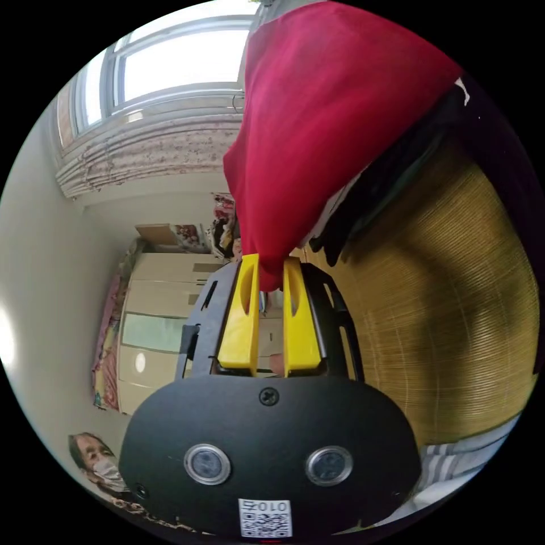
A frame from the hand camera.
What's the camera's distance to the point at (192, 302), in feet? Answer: 7.3
